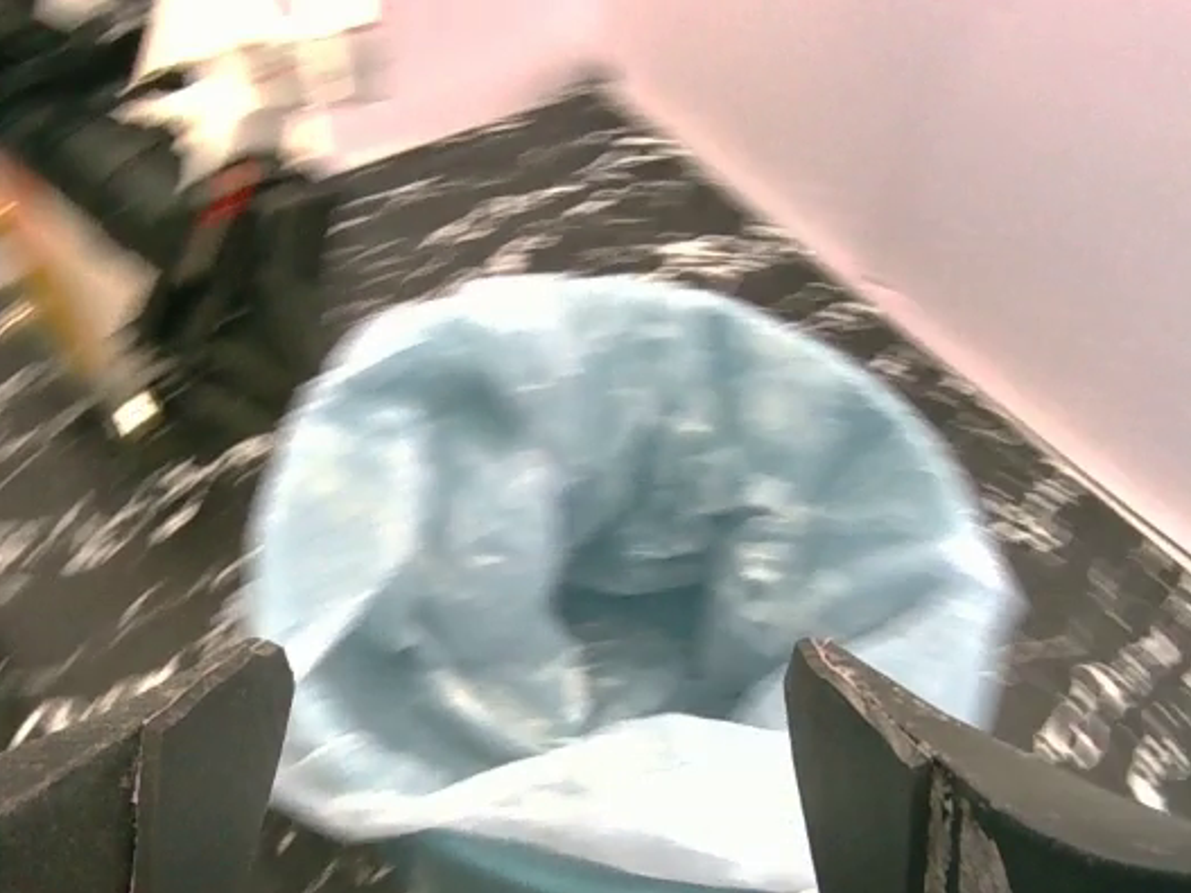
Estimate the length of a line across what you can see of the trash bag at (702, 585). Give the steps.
Actual size ≈ 24.3 cm
Endpoints: (254, 530), (1010, 624)
Apparent size = √((1010 - 254)² + (624 - 530)²) = 762 px
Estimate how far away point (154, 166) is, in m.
0.357
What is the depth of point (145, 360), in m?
0.394
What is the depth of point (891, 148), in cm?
76.6
